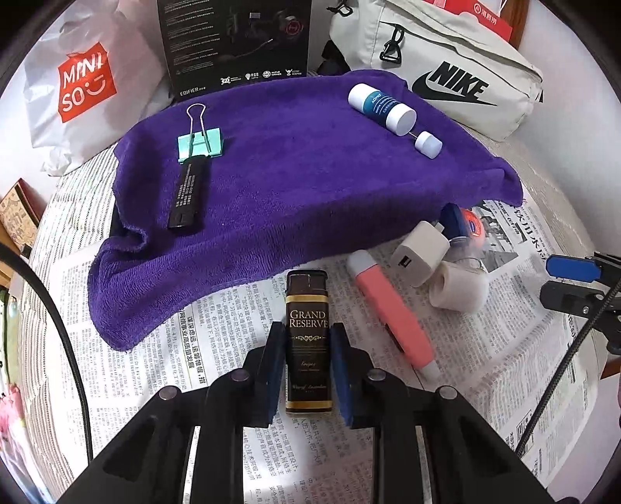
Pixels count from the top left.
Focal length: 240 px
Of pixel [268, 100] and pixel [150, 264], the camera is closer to pixel [150, 264].
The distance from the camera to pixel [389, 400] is 6.4 centimeters.
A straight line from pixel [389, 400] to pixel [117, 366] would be 15.5 centimeters long.
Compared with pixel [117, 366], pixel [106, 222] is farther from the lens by 5.2 centimeters.
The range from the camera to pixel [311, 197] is 16.5 centimeters.
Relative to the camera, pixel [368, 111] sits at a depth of 21.3 centimeters.
